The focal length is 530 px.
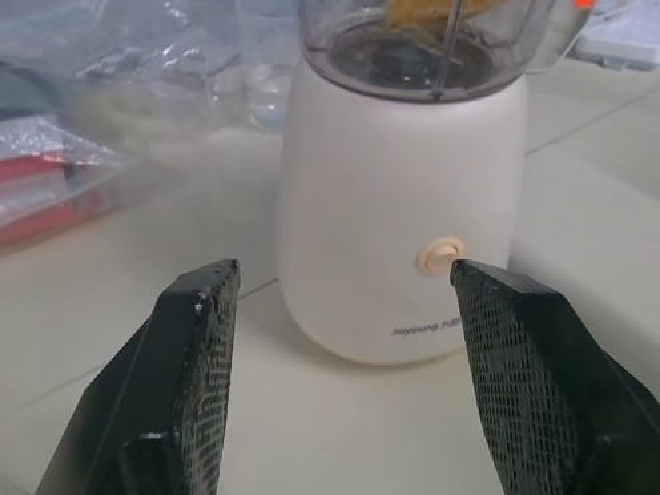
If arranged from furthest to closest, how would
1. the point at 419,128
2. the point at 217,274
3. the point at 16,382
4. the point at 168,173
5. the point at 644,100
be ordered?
the point at 644,100 > the point at 168,173 > the point at 16,382 > the point at 419,128 > the point at 217,274

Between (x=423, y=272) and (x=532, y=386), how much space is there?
0.195 metres

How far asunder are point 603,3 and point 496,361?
75.2 cm

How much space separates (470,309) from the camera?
0.099m

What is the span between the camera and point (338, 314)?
0.284 m

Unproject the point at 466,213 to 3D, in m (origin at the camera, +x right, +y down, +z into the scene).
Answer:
(0.064, -0.017, 0.253)

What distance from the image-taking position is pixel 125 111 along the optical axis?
1.525ft

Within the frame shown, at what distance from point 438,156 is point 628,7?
603 millimetres

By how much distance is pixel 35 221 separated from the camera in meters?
0.369

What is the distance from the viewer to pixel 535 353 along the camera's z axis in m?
0.070

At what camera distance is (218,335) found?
0.080 metres

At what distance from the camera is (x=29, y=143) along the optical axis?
371 mm

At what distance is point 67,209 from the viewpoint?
377 millimetres

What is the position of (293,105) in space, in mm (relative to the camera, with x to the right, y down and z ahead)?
(-18, -68, 249)

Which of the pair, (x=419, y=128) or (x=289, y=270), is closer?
(x=419, y=128)

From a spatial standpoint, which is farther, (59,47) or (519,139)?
(59,47)

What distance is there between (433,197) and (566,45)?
0.506 metres

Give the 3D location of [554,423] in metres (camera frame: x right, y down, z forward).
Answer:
(0.028, 0.022, 0.066)

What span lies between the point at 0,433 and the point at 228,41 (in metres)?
0.393

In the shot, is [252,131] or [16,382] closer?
[16,382]

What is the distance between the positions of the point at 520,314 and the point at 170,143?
17.20 inches

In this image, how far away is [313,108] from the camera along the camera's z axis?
0.237 meters

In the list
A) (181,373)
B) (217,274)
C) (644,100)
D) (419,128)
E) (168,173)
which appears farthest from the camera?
(644,100)
